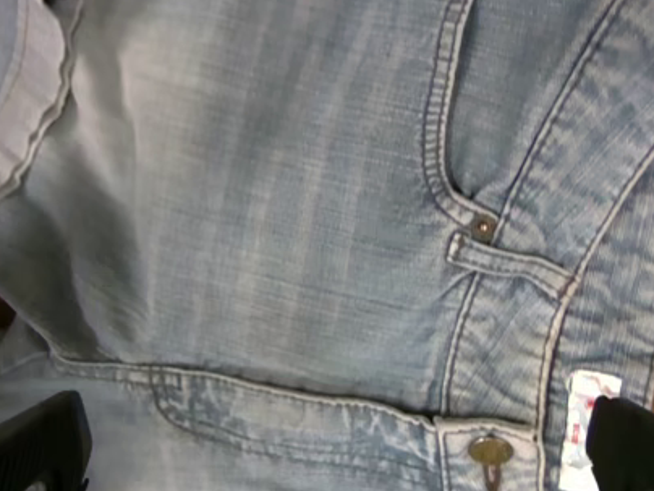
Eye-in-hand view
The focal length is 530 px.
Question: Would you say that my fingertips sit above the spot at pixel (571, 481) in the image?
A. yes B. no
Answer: A

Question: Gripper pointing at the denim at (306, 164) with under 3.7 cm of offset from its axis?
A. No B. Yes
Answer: B

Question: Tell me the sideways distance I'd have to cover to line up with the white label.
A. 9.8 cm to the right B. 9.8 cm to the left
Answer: A

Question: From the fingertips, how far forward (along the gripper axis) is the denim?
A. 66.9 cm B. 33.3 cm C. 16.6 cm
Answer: C

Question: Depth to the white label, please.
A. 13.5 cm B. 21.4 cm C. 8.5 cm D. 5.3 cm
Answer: B

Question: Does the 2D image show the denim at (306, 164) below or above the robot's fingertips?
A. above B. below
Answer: A

